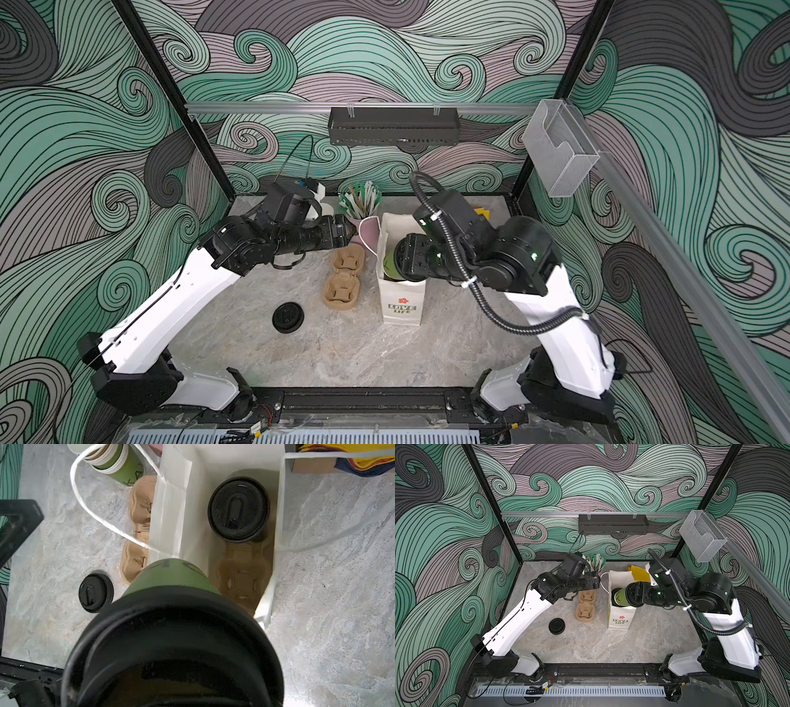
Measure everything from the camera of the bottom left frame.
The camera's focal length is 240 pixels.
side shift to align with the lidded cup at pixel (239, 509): right 9.8 cm
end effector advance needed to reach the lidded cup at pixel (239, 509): 27.6 cm
